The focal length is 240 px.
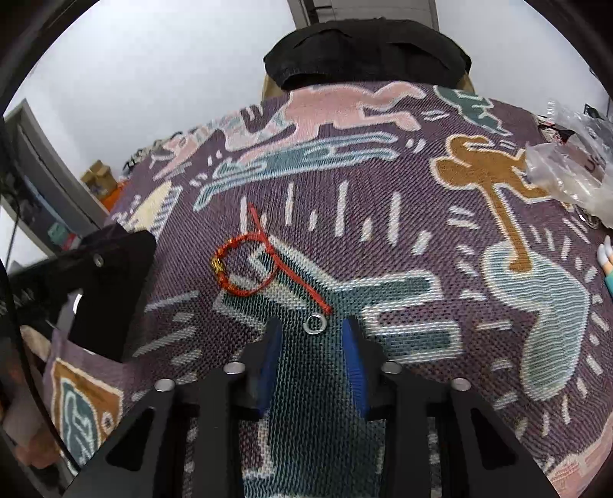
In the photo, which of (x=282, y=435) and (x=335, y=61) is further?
(x=335, y=61)

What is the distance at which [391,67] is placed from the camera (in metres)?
0.344

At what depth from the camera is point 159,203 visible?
269 mm

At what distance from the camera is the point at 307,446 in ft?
0.314

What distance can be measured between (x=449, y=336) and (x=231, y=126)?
0.397 m

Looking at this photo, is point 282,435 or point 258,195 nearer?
point 282,435

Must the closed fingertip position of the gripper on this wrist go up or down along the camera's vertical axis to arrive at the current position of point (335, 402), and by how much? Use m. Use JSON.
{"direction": "down", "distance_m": 0.035}

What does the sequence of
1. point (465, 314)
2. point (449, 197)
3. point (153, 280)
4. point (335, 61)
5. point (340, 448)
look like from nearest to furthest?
point (340, 448), point (465, 314), point (449, 197), point (153, 280), point (335, 61)

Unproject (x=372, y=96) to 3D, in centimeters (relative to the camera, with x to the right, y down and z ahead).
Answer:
(8.8, -23.6, 26.4)

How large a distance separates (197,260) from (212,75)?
161.5cm

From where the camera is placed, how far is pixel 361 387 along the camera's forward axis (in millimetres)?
74

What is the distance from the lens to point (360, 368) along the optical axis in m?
0.080

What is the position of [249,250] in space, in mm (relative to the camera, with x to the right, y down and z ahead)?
(-47, -10, 178)

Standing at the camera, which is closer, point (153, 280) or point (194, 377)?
point (194, 377)

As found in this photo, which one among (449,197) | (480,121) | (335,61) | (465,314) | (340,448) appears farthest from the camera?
(335,61)

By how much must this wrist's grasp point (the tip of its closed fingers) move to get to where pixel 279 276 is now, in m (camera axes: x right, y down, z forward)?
(-0.022, -0.028, 0.029)

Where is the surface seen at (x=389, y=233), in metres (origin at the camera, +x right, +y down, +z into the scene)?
(0.055, -0.021, 0.157)

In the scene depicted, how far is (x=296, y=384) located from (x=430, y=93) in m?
0.384

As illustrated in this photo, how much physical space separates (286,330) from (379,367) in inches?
2.66

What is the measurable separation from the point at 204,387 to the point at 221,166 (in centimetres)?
28.2

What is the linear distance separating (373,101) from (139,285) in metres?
0.366

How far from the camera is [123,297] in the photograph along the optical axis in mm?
163

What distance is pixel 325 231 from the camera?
0.558ft

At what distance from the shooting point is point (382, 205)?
17.2 cm

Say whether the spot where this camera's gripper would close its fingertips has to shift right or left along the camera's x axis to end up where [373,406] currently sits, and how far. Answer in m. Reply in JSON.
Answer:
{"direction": "right", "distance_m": 0.019}

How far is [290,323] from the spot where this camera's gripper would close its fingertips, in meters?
0.016

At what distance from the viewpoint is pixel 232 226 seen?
7.83 inches
